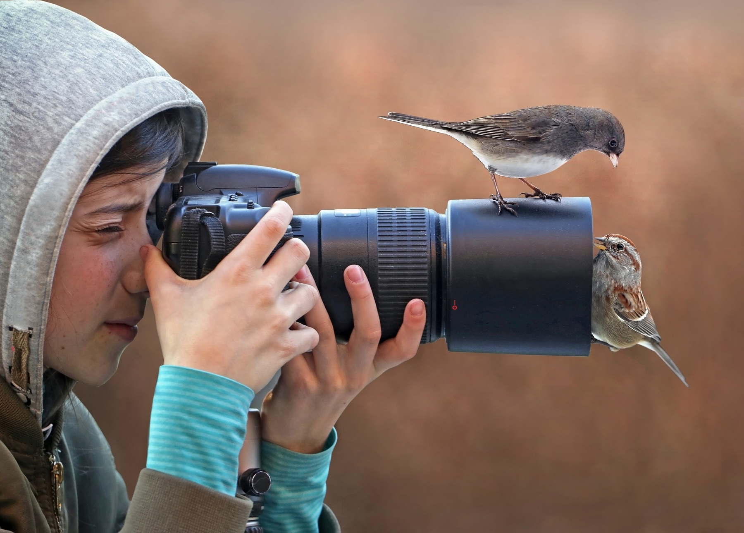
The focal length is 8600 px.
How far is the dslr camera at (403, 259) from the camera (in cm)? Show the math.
Edge pixels: (151, 237), (591, 281)
Physical size ≈ 23.6 cm
Size in pixels = √((591 - 151)² + (281 - 237)²) = 442 px
Distance = focal length · physical size / size in pixels = 8600 · 23.6 / 442 = 459.2 cm
